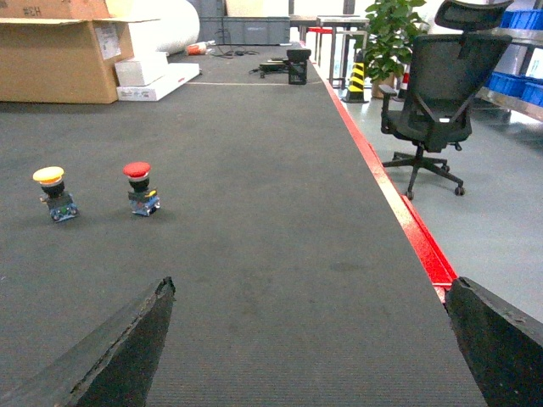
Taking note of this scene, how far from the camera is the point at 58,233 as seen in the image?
0.492m

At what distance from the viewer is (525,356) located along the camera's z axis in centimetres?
7.2

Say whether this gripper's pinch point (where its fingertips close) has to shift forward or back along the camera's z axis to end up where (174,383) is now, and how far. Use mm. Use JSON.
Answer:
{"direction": "forward", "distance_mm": 202}

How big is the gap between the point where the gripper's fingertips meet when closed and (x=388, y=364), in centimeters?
26.8

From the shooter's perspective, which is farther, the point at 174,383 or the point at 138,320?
the point at 174,383

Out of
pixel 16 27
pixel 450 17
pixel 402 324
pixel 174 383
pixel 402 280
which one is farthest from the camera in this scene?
pixel 450 17

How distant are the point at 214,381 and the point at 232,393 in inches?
0.79

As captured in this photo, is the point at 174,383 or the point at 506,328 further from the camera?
the point at 174,383

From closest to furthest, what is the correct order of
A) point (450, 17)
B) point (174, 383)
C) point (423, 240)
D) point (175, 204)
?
1. point (174, 383)
2. point (423, 240)
3. point (175, 204)
4. point (450, 17)

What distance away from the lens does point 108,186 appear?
0.620 meters

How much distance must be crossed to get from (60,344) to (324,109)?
0.952 m

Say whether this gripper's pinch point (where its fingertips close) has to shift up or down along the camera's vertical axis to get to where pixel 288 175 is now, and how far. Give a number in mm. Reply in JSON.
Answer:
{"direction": "up", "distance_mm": 94}

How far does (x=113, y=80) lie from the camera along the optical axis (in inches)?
44.61

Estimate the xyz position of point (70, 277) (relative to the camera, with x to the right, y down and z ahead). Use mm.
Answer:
(-252, 81, 414)

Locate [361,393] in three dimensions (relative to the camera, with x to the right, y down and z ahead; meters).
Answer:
(0.073, 0.160, 0.297)

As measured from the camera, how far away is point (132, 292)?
1.290 ft

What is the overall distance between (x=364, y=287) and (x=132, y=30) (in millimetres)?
1399

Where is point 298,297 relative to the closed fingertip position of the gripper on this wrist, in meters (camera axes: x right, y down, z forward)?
(0.015, 0.075, 0.289)

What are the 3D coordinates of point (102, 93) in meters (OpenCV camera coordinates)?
(-0.575, -0.388, 1.110)

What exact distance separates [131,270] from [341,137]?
0.628 metres

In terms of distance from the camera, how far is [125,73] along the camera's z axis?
1134mm

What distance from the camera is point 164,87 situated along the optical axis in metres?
1.229

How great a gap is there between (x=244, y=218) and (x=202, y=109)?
672 mm

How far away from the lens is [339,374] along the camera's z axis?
1.023 ft

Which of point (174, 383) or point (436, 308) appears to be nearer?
point (174, 383)

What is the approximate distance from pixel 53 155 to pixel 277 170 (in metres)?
0.508

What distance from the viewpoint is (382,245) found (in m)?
0.476
